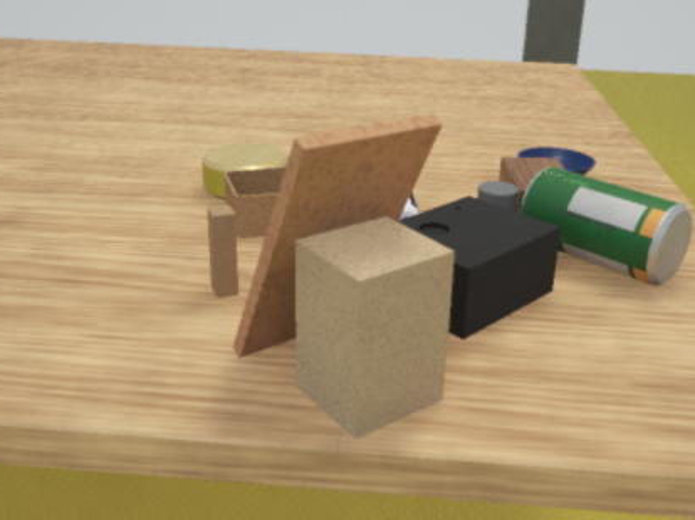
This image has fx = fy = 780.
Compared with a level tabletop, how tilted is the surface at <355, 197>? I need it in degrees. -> about 64°
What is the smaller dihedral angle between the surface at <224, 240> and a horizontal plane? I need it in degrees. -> about 90°
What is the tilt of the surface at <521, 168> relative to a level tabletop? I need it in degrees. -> about 1°
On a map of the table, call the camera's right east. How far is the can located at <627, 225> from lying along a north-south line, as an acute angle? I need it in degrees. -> about 43°
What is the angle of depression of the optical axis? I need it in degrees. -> about 25°
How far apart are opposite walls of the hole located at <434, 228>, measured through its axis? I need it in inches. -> about 0.9 in
